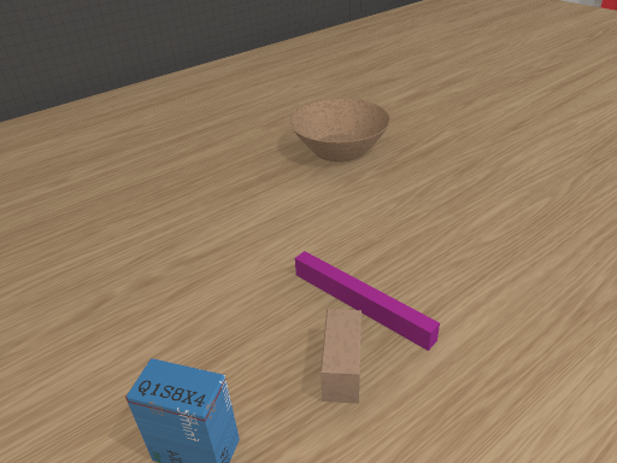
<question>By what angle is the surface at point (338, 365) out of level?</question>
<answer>2 deg</answer>
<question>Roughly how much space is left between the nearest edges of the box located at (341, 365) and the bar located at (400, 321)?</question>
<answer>2.1 cm</answer>
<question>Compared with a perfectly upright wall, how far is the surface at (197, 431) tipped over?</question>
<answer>0 deg</answer>
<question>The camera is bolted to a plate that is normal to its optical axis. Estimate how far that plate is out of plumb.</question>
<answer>37 deg</answer>
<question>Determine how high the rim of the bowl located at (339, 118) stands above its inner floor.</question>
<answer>3.4 cm</answer>
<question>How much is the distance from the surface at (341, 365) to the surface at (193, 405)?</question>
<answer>9.5 cm</answer>
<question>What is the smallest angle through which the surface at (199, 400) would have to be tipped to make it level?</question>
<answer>0 deg</answer>
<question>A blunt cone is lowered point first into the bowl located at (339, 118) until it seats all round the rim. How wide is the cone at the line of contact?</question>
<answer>10.7 cm</answer>
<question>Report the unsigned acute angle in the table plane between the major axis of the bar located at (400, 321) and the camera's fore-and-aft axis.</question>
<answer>47 deg</answer>
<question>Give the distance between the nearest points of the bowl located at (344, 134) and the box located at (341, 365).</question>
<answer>22.4 cm</answer>
